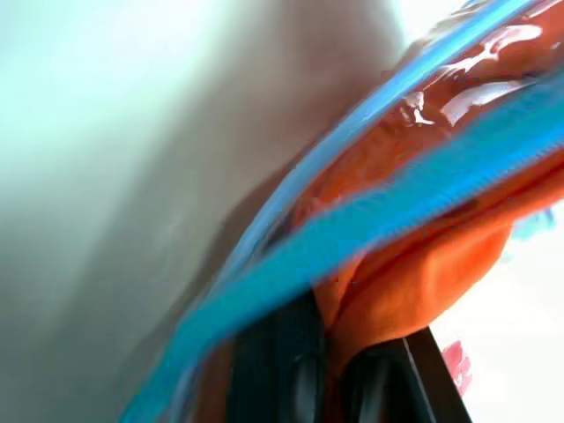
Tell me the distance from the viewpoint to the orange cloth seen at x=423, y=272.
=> 6.0cm
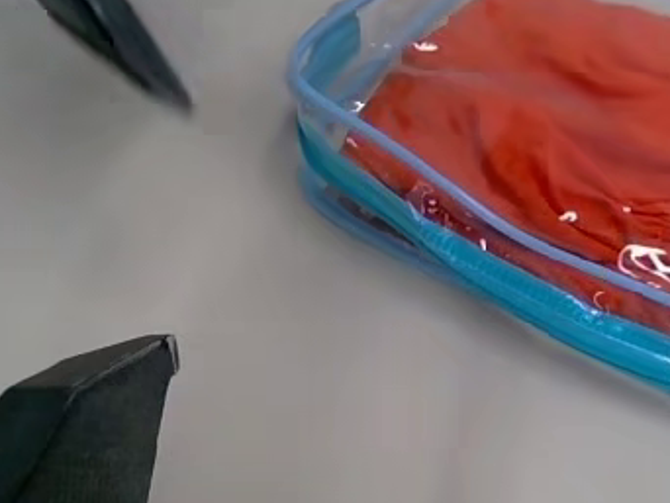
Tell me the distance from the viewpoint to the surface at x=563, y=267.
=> 22.4cm
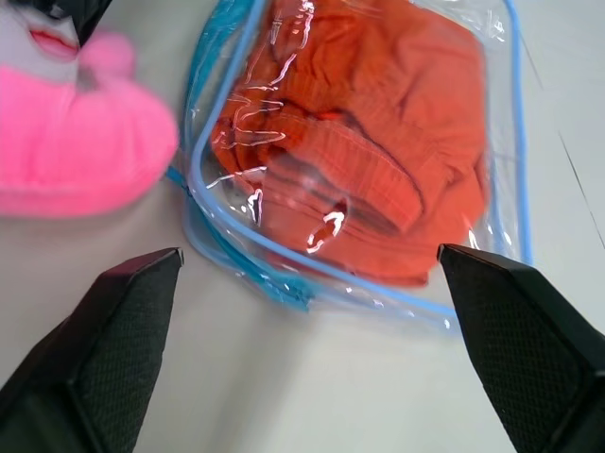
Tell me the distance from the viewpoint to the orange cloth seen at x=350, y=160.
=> 18.0cm
